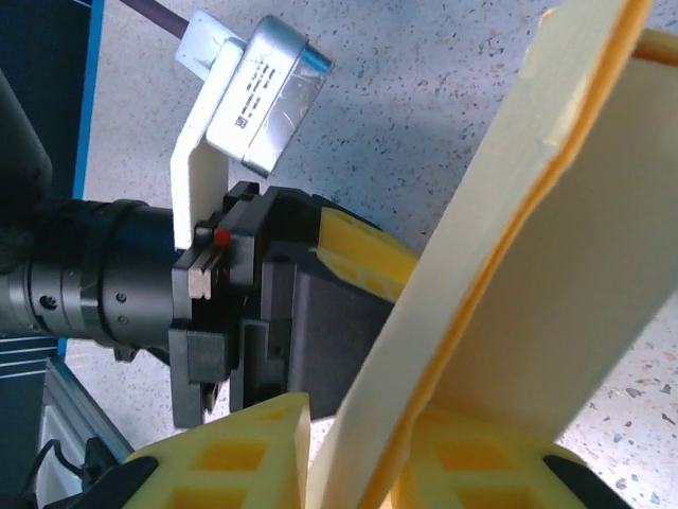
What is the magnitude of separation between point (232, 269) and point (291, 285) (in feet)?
0.076

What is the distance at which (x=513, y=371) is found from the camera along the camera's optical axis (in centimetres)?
7.0

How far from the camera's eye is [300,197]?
18.1cm

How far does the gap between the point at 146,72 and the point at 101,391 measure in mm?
364

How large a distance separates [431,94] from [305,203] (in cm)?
8.9

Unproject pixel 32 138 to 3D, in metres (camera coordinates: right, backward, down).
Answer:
(-0.101, -0.135, -0.040)

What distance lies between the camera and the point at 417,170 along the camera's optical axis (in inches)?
8.35

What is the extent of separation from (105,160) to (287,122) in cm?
47.1

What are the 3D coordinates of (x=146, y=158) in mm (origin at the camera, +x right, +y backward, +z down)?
(-199, -424, -103)

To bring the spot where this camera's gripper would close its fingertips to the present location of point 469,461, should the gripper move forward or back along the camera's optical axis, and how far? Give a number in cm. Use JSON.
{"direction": "back", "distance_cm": 2.6}

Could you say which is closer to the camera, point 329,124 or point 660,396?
point 660,396

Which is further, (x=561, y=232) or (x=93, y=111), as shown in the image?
(x=93, y=111)

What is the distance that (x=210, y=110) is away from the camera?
125 mm

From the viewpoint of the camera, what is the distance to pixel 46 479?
615 millimetres

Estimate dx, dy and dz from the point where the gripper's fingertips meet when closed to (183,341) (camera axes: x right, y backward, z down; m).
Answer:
(-0.049, -0.032, -0.009)

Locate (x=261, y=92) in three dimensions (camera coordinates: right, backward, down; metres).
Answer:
(-0.024, -0.123, -0.049)

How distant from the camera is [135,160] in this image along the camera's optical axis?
44.3 centimetres

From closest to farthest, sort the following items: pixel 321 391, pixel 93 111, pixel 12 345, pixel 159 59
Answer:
pixel 321 391 → pixel 159 59 → pixel 93 111 → pixel 12 345

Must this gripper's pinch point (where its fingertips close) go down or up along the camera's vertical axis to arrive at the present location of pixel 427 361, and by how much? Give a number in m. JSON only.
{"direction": "up", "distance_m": 0.020}

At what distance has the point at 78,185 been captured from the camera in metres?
0.592

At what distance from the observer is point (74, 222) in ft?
0.500

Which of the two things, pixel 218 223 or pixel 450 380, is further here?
pixel 218 223

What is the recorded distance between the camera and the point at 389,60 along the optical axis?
226mm

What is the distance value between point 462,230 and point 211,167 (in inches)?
4.16

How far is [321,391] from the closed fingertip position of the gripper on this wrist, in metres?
0.045

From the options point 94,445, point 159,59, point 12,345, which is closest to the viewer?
point 159,59

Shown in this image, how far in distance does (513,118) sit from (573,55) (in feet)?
0.038
